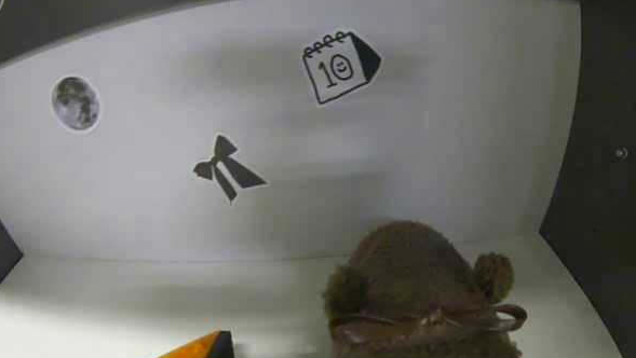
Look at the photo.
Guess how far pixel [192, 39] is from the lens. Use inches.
Looks like 6.6 inches.
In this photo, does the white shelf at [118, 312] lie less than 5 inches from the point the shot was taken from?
no
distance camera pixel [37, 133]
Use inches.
Maybe 7.4 inches.
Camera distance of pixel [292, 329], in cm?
I'd say 19.7 centimeters.
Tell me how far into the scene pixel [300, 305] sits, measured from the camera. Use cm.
I'd say 21.5 centimeters.
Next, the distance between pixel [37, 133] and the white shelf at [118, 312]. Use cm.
Roughly 16.3 centimeters in a straight line.
